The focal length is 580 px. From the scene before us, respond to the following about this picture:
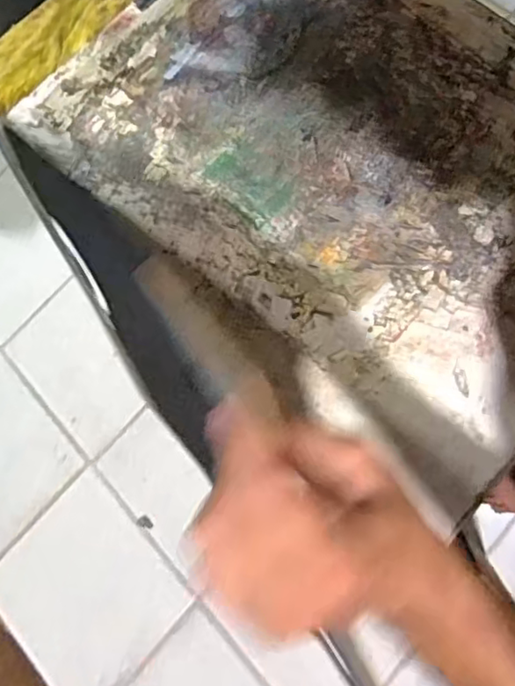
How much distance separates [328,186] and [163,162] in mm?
230

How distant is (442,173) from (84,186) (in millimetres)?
482

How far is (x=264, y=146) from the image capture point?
2.433 ft

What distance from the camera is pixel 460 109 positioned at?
67.6 centimetres

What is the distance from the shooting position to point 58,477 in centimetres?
171.5

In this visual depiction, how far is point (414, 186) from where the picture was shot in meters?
0.685

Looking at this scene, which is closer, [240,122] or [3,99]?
[240,122]

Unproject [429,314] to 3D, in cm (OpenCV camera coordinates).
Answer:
(20.5, -3.7, 67.6)

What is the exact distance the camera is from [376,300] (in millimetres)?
694

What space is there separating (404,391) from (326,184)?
0.886ft

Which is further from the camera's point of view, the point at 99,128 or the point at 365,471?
the point at 99,128

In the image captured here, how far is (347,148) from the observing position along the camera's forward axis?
2.337 feet

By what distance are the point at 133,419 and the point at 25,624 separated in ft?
1.623

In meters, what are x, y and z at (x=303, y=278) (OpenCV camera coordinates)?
(0.059, -0.085, 0.721)

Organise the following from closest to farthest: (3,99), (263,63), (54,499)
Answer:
(263,63) → (3,99) → (54,499)

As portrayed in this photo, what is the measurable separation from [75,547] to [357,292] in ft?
4.191

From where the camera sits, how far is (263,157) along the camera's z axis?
73.9cm

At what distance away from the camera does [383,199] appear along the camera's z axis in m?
0.697

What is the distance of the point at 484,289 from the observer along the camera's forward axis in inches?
25.86

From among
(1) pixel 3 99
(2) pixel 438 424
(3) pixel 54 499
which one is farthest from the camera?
(3) pixel 54 499

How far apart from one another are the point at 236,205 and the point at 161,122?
16.9cm

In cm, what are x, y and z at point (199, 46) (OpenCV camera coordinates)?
(-8.7, -42.7, 77.9)
